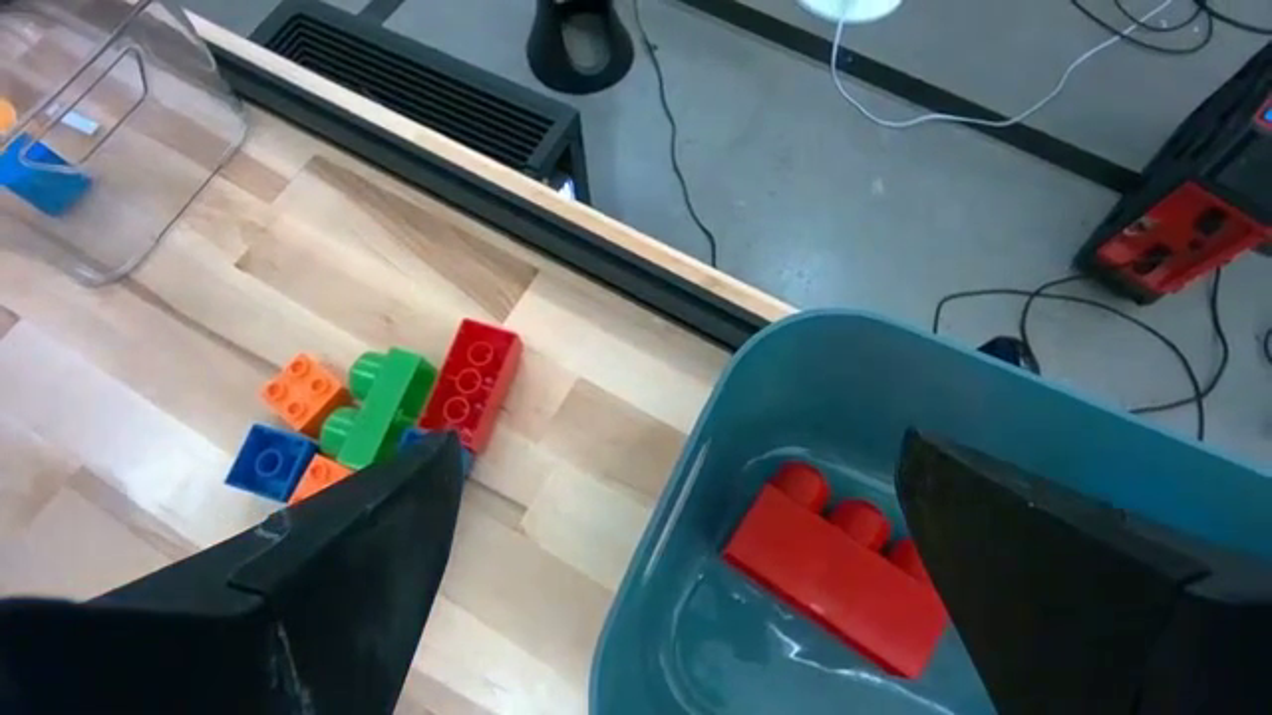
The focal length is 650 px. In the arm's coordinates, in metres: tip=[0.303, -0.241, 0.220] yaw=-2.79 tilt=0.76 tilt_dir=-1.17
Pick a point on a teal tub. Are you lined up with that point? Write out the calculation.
Teal tub: pixel (841, 378)
Going straight down, the gripper lands at: (679, 561)
Error right in the image ≈ 0.068 m
Error up in the image ≈ 0.070 m
Image right, in the arm's axes = (cos(yaw), sin(yaw)) = (cos(-2.79), sin(-2.79)) = (-0.939, -0.344)
Image up, in the arm's axes = (-sin(yaw), cos(yaw)) = (0.344, -0.939)
Move = error right × image right + error up × image up = 0.068 × (-0.939, -0.344) + 0.070 × (0.344, -0.939) = (-0.040, -0.089) m
New position = tip + move = (0.303, -0.241) + (-0.040, -0.089) = (0.263, -0.330) m
Length of the move = √((-0.040)² + (-0.089)²) = 0.098 m
Lined up (within 0.02 m)? 0.098 ≥ 0.02, so no
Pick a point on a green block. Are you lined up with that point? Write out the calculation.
Green block: pixel (390, 376)
Going straight down, the gripper lands at: (679, 561)
Error right in the image ≈ -0.143 m
Error up in the image ≈ 0.089 m
Image right, in the arm's axes = (cos(yaw), sin(yaw)) = (cos(-2.79), sin(-2.79)) = (-0.939, -0.344)
Image up, in the arm's axes = (-sin(yaw), cos(yaw)) = (0.344, -0.939)
Move = error right × image right + error up × image up = -0.143 × (-0.939, -0.344) + 0.089 × (0.344, -0.939) = (0.165, -0.034) m
New position = tip + move = (0.303, -0.241) + (0.165, -0.034) = (0.468, -0.275) m
Length of the move = √(0.165² + (-0.034)²) = 0.168 m
Lined up (within 0.02 m)? 0.168 ≥ 0.02, so no
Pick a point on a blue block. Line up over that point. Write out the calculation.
Blue block: pixel (275, 453)
Going straight down, the gripper lands at: (679, 561)
Error right in the image ≈ -0.201 m
Error up in the image ≈ 0.053 m
Image right, in the arm's axes = (cos(yaw), sin(yaw)) = (cos(-2.79), sin(-2.79)) = (-0.939, -0.344)
Image up, in the arm's axes = (-sin(yaw), cos(yaw)) = (0.344, -0.939)
Move = error right × image right + error up × image up = -0.201 × (-0.939, -0.344) + 0.053 × (0.344, -0.939) = (0.207, 0.019) m
New position = tip + move = (0.303, -0.241) + (0.207, 0.019) = (0.510, -0.222) m
Length of the move = √(0.207² + 0.019²) = 0.208 m
Already lined up (within 0.02 m)? 0.208 ≥ 0.02, so no
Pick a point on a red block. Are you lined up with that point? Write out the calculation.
Red block: pixel (479, 368)
Going straight down, the gripper lands at: (679, 561)
Error right in the image ≈ -0.103 m
Error up in the image ≈ 0.100 m
Image right, in the arm's axes = (cos(yaw), sin(yaw)) = (cos(-2.79), sin(-2.79)) = (-0.939, -0.344)
Image up, in the arm's axes = (-sin(yaw), cos(yaw)) = (0.344, -0.939)
Move = error right × image right + error up × image up = -0.103 × (-0.939, -0.344) + 0.100 × (0.344, -0.939) = (0.131, -0.058) m
New position = tip + move = (0.303, -0.241) + (0.131, -0.058) = (0.434, -0.299) m
Length of the move = √(0.131² + (-0.058)²) = 0.143 m
Lined up (within 0.02 m)? 0.143 ≥ 0.02, so no
